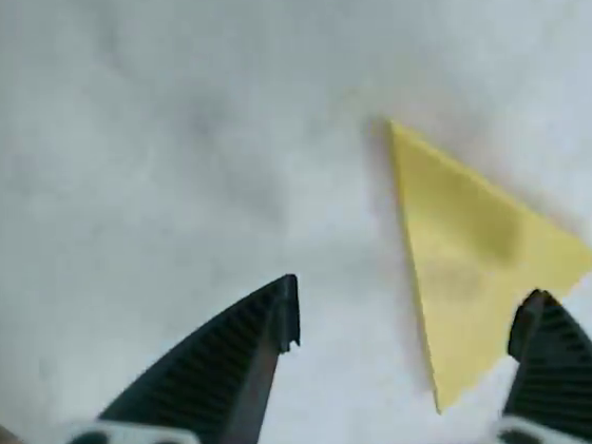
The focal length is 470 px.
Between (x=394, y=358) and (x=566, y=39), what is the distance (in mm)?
103

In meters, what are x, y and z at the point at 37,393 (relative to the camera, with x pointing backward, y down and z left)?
(-0.170, 0.060, 0.089)

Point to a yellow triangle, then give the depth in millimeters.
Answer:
(474, 253), 136 millimeters

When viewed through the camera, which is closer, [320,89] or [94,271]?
[320,89]

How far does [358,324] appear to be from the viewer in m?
0.15

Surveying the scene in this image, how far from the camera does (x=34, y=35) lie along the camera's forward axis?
0.12 metres

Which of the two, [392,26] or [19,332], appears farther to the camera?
[19,332]

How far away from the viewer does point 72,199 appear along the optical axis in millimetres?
137

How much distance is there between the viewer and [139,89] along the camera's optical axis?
0.12 metres

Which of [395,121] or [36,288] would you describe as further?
[36,288]

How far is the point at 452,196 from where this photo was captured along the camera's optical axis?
12.9 centimetres

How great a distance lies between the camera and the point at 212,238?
0.14 m

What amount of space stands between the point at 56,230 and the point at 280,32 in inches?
3.35

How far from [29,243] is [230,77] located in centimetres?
7.8

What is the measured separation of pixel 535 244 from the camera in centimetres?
13.3

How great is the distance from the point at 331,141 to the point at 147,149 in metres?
0.05

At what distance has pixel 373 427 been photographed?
16.7 cm

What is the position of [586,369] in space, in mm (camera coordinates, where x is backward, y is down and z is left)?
(-90, 29, -56)
